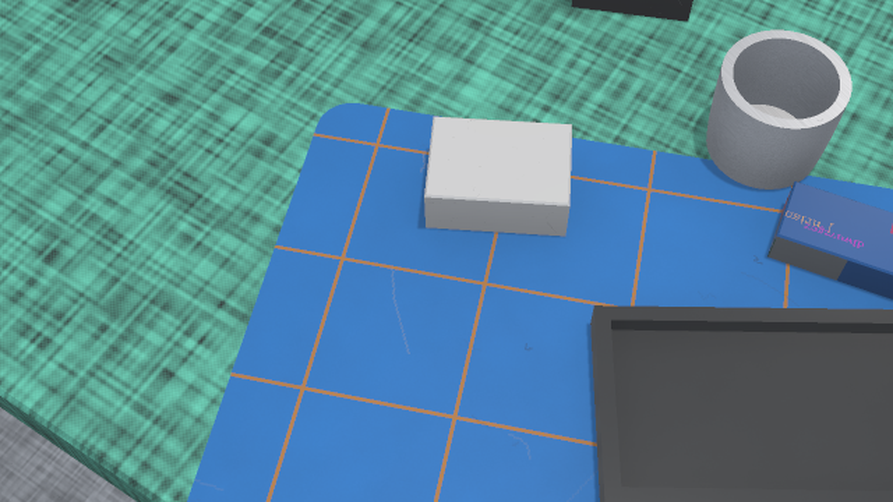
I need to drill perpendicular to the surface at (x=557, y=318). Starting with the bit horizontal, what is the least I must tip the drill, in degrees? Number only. 90
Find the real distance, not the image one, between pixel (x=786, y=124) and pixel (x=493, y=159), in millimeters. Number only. 114
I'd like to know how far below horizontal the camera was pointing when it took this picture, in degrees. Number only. 58
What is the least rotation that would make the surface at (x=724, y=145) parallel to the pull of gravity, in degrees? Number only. 3
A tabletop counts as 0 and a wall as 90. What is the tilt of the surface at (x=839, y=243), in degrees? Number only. 0
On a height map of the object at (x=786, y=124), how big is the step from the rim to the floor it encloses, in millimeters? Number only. 40
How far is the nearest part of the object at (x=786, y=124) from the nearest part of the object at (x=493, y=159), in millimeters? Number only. 58
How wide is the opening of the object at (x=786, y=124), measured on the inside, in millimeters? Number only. 42
